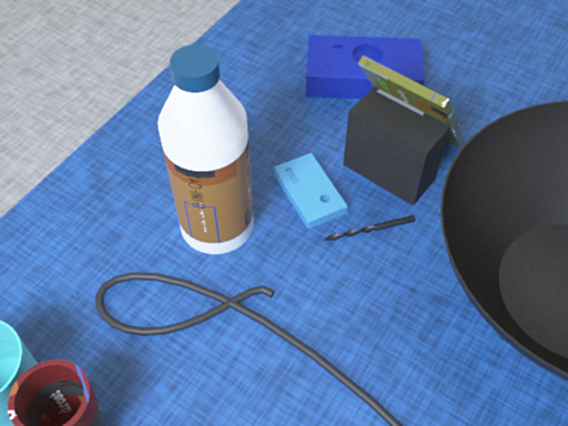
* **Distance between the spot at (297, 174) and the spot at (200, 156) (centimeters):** 14.6 centimetres
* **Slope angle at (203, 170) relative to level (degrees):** 90°
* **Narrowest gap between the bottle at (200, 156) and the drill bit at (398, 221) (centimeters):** 5.9 centimetres
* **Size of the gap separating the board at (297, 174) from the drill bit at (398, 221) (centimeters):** 1.4 centimetres
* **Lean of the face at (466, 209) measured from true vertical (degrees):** 36°
